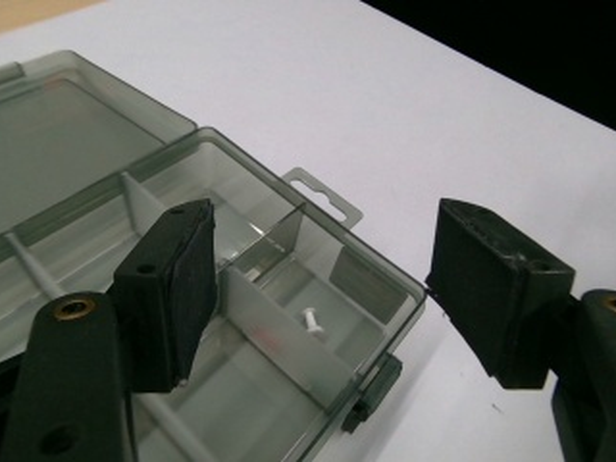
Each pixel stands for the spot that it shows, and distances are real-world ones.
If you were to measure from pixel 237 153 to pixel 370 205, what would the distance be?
8.9cm

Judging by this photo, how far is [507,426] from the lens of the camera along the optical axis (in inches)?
7.18

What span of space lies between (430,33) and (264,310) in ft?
1.39

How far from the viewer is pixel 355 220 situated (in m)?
0.19

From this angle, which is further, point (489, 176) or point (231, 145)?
point (489, 176)

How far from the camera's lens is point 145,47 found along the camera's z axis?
305 millimetres

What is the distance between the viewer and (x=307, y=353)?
0.15 m

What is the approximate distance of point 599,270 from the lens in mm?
251

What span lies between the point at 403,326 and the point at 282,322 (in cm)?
4.5

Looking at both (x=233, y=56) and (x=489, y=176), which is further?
(x=233, y=56)

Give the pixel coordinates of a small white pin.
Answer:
(308, 318)

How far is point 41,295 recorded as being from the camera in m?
0.18

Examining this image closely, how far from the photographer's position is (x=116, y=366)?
0.192ft

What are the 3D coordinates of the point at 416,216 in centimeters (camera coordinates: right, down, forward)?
(6.5, -0.9, 25.0)

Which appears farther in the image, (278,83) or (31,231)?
(278,83)

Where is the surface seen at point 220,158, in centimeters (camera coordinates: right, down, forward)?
(-4.4, -3.6, 20.7)

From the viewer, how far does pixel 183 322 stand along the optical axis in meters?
0.08

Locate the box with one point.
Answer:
(179,193)

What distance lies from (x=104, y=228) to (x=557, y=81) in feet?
1.52
